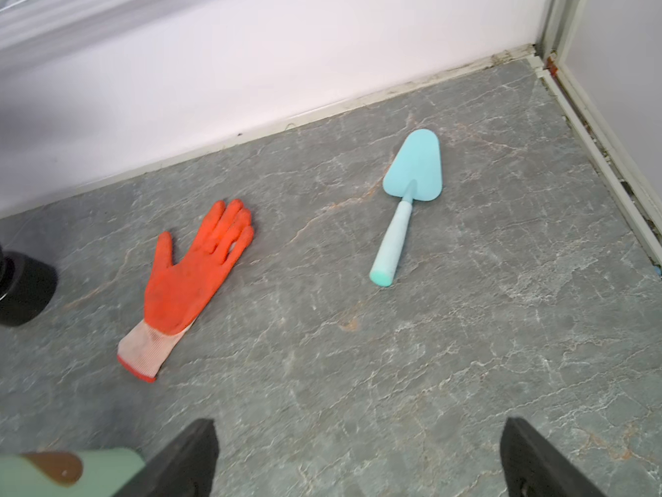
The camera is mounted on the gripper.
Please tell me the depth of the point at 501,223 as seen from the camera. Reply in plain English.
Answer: Close to 0.364 metres.
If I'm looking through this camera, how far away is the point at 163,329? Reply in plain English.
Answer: Maybe 0.416 metres.
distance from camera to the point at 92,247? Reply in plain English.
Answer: Estimated at 0.524 metres.
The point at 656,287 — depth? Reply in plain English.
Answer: 0.296 metres or so.
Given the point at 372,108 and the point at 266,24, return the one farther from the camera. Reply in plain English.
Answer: The point at 372,108 is farther.
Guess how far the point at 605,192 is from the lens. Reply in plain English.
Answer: Roughly 0.346 metres.
